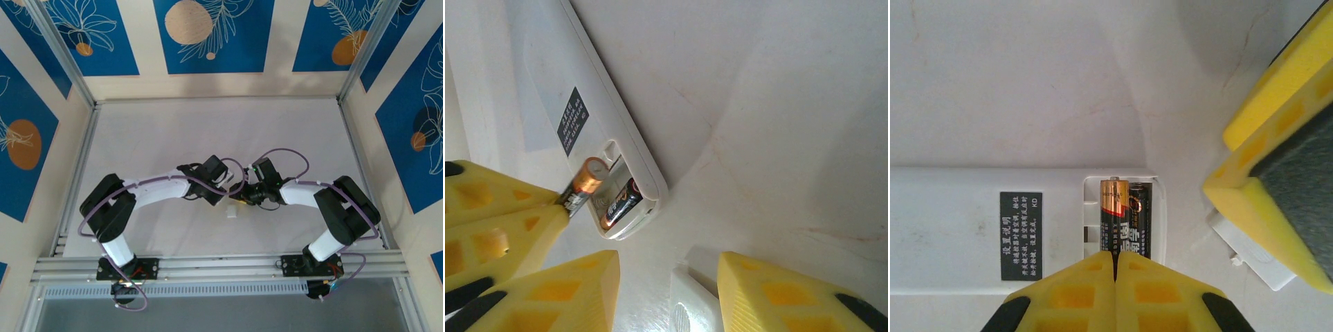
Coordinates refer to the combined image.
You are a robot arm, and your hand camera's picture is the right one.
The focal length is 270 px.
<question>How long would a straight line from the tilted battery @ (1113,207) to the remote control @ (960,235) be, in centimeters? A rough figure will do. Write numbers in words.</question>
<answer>Six centimetres</answer>
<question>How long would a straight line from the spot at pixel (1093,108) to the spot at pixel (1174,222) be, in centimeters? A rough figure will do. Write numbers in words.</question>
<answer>Seven centimetres</answer>
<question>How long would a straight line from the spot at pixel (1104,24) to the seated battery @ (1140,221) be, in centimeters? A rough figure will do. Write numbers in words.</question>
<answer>Nine centimetres</answer>
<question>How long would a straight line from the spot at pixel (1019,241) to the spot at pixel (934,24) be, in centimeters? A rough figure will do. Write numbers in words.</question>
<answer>Eleven centimetres</answer>
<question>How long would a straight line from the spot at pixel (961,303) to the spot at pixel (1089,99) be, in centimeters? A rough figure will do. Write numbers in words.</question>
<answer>Twelve centimetres</answer>
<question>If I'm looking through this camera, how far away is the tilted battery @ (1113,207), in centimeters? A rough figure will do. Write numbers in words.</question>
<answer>Ten centimetres</answer>
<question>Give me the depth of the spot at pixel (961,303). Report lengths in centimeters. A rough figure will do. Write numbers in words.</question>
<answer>Thirteen centimetres</answer>
